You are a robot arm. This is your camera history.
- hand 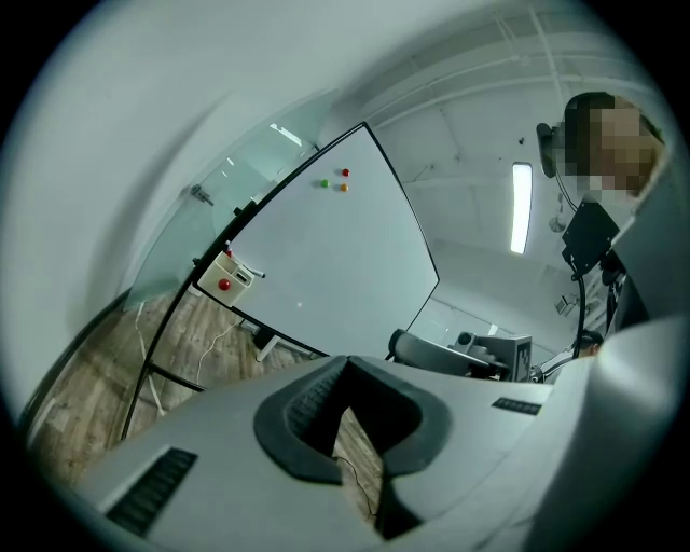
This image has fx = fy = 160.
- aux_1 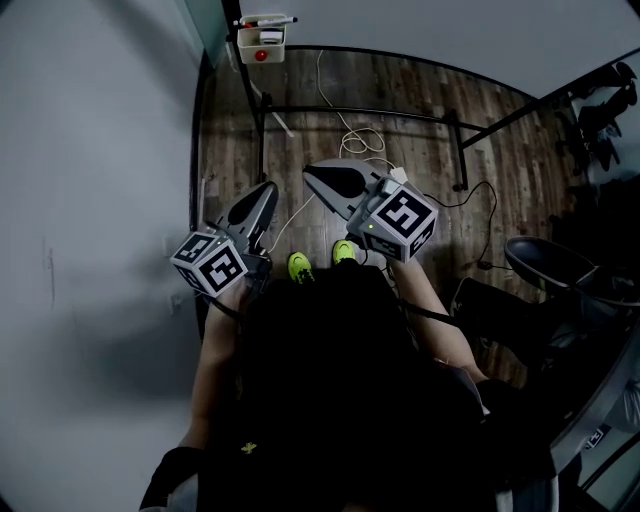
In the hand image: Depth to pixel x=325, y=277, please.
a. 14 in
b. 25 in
b
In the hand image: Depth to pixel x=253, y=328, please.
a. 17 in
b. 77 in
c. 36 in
b
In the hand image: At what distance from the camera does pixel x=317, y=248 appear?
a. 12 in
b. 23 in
b
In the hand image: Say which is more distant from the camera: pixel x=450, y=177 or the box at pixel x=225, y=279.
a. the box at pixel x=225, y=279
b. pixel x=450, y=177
b
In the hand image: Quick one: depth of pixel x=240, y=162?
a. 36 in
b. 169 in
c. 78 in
a
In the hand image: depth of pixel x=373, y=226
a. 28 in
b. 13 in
a
